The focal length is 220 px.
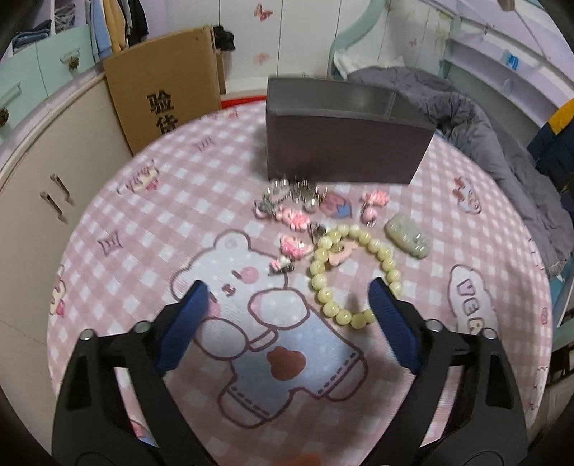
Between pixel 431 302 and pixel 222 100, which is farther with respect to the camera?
pixel 222 100

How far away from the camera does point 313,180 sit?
0.189 meters

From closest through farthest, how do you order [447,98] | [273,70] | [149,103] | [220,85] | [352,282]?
[352,282], [149,103], [447,98], [220,85], [273,70]

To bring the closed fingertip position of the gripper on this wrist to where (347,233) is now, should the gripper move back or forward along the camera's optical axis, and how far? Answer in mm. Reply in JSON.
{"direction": "forward", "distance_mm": 22}

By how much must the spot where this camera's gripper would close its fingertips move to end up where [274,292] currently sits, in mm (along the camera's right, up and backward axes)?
(-9, -9, -1)

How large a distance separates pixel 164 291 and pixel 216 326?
4.3 centimetres

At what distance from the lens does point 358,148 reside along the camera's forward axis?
16.2 centimetres

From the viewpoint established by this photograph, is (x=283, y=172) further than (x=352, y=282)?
Yes

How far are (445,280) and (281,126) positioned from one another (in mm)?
170

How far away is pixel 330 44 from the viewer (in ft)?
3.820

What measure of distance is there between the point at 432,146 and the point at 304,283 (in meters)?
0.264

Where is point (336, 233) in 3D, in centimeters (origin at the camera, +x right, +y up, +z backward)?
(3.3, -0.8, -15.0)

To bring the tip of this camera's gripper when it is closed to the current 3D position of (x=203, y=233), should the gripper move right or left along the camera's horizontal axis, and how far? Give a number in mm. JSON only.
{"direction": "left", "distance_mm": 62}

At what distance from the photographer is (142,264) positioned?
0.444 feet

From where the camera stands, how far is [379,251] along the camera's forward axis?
0.484ft

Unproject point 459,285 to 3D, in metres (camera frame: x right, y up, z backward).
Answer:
(0.136, -0.051, -0.133)

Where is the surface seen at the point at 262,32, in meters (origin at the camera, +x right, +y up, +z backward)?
(-0.170, 1.217, -1.030)

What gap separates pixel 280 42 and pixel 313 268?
156.2cm

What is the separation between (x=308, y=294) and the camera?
0.132 m

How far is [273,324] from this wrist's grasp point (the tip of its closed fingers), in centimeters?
2.9

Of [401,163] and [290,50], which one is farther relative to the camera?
[290,50]

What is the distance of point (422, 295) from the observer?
130mm

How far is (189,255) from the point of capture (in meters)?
0.143

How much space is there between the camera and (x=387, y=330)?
0.084 m

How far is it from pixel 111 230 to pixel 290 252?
6.23 inches

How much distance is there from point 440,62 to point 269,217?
2.286 m

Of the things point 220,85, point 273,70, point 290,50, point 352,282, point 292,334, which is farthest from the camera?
point 273,70
